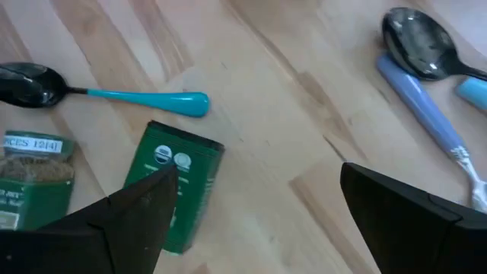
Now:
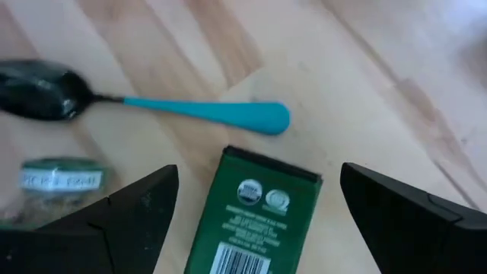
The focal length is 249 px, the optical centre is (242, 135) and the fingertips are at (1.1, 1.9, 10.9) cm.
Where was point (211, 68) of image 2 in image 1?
[155, 68]
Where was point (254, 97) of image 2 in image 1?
[185, 89]
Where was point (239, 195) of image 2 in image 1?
[155, 156]
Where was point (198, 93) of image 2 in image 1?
[144, 87]
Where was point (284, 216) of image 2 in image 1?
[188, 173]
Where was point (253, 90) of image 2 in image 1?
[185, 83]
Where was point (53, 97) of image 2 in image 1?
[35, 89]
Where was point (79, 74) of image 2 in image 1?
[59, 73]
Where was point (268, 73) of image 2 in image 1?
[197, 71]
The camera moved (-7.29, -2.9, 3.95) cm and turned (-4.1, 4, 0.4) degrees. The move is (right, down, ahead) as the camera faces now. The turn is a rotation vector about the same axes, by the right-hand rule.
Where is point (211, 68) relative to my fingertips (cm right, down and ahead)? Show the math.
Same point in image 1: (155, 68)
Lens distortion: small
With the camera's turn undone = (155, 68) rotated by (4.1, -4, -0.4) degrees = (132, 47)
Parallax in x = 132 - 211 = -79 px
Pixels from centre = 132 - 242 = -110 px
Depth = (focal length * move right - pixels from centre * move ahead) / parallax = (249 * (-7.29) - (-110) * 3.95) / (-79) = (-1815.21 - (-434.5)) / (-79) = -1380.71 / (-79) = 17.5 cm
Right of the camera = (x - centre x) * depth / focal length = (211 - 242) * 17.5 / 249 = -2.2 cm
Down from the camera = (y - centre y) * depth / focal length = (68 - 135) * 17.5 / 249 = -4.7 cm
From the fingertips = (right, down, depth) - fingertips = (-2.2, -4.7, 17.5) - (1.1, 1.9, 10.9) = (-3.3, -6.6, 6.6) cm
Between the fingers? no
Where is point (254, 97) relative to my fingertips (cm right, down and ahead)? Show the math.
Same point in image 1: (185, 89)
Lens distortion: small
With the camera's turn undone = (185, 89) rotated by (4.1, -4, -0.4) degrees = (165, 70)
Parallax in x = 165 - 254 = -89 px
Pixels from centre = 165 - 242 = -77 px
Depth = (focal length * move right - pixels from centre * move ahead) / parallax = (249 * (-7.29) - (-77) * 3.95) / (-89) = (-1815.21 - (-304.15)) / (-89) = -1511.06 / (-89) = 17.0 cm
Right of the camera = (x - centre x) * depth / focal length = (254 - 242) * 17.0 / 249 = 0.8 cm
Down from the camera = (y - centre y) * depth / focal length = (97 - 135) * 17.0 / 249 = -2.6 cm
From the fingertips = (right, down, depth) - fingertips = (0.8, -2.6, 17.0) - (1.1, 1.9, 10.9) = (-0.3, -4.5, 6.1) cm
Between the fingers? no
